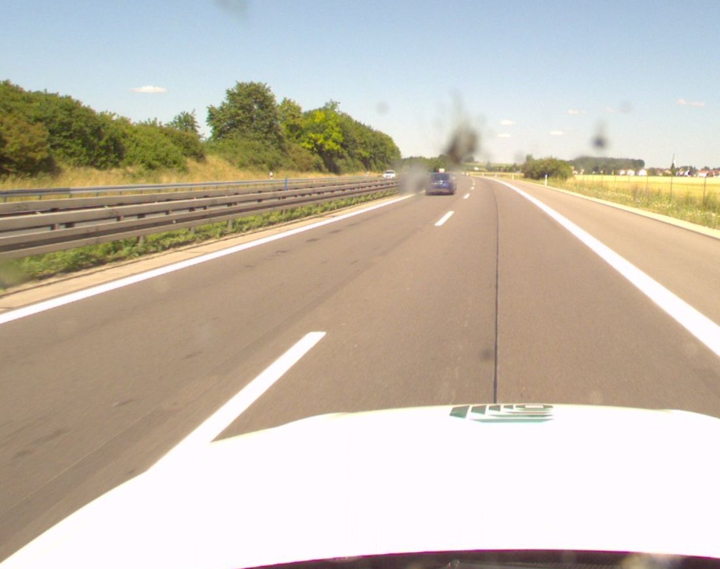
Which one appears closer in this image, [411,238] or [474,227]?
[411,238]

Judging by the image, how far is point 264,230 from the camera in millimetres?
18049

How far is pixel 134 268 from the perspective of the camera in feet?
38.1

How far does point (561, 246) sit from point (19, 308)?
844cm

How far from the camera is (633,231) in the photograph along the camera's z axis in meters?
14.2

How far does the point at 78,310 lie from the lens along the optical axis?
8271 millimetres

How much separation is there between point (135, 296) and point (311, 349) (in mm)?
3845

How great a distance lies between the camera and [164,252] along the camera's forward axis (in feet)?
43.9

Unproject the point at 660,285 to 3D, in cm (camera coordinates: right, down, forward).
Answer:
(382, 7, 759)

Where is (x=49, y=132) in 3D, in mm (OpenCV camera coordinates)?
(-18498, -9571, 42870)

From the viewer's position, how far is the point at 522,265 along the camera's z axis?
32.0 feet

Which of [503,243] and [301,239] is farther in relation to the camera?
[301,239]

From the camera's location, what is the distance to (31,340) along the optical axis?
6.89 metres

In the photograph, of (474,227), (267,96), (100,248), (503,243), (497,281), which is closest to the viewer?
(497,281)

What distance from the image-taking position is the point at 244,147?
73.3m

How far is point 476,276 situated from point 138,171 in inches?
1736

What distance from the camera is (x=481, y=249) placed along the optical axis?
12.0 metres

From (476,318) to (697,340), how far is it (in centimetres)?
215

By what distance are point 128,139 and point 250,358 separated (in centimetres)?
4967

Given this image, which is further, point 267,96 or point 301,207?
point 267,96

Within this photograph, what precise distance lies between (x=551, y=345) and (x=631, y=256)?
18.2ft

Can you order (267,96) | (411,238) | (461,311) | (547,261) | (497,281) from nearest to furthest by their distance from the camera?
1. (461,311)
2. (497,281)
3. (547,261)
4. (411,238)
5. (267,96)

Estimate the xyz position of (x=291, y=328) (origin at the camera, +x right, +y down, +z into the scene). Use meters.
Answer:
(-0.59, 0.39, 6.62)
